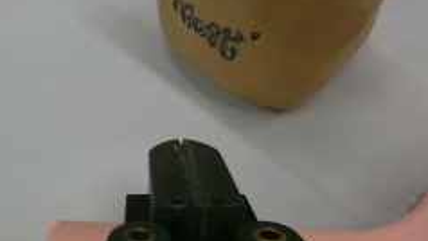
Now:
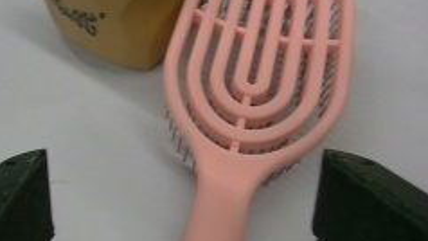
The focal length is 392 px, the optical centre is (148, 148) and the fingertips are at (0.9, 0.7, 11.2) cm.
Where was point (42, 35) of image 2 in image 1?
[144, 48]
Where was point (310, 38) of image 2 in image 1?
out of view
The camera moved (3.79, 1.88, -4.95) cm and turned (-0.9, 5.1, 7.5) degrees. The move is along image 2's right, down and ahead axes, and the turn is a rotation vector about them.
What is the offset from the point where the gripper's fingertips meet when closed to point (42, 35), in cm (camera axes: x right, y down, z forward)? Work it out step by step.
In image 1: (144, 48)
Lens distortion: small
Without the rotation = (144, 48) rotated by (0.9, -5.1, -7.5) degrees = (95, 44)
Disparity in x = 95 - 42 = 53 px
Pixels from centre = 95 - 148 = -53 px
Depth = (focal length * move right - pixels from centre * move ahead) / disparity = (392 * 3.79 - (-53) * (-4.95)) / 53 = (1485.68 - 262.35) / 53 = 1223.33 / 53 = 23.1 cm
Right of the camera = (x - centre x) * depth / focal length = (42 - 148) * 23.1 / 392 = -6.2 cm
Down from the camera = (y - centre y) * depth / focal length = (35 - 148) * 23.1 / 392 = -6.7 cm
Offset = (right, down, depth) - fingertips = (-6.2, -6.7, 23.1) - (0.9, 0.7, 11.2) = (-7.1, -7.4, 11.9) cm
Between the fingers? no
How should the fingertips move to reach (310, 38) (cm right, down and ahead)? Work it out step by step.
In image 1: out of view, so can't triangulate
Depth by eye ≈ 16.5 cm
Right of the camera = (x - centre x) * depth / focal length = (310 - 148) * 16.5 / 392 = 6.8 cm
Down from the camera = (y - centre y) * depth / focal length = (38 - 148) * 16.5 / 392 = -4.6 cm
Offset = (right, down, depth) - fingertips = (6.8, -4.6, 16.5) - (0.9, 0.7, 11.2) = (5.9, -5.3, 5.3) cm
Between the fingers? no
